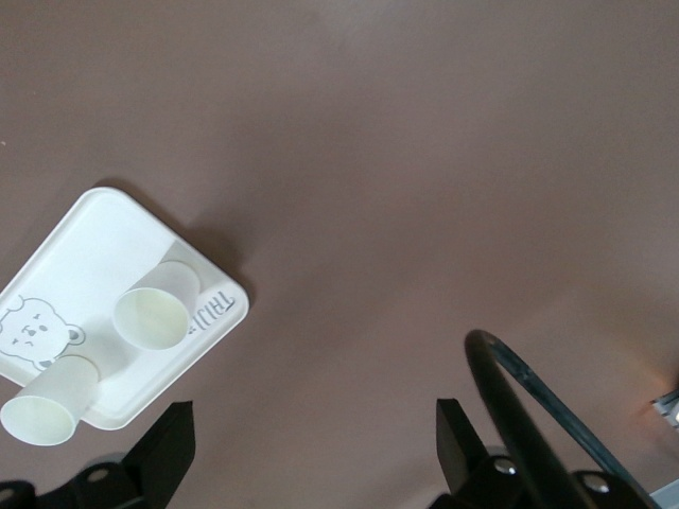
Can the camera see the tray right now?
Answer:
yes
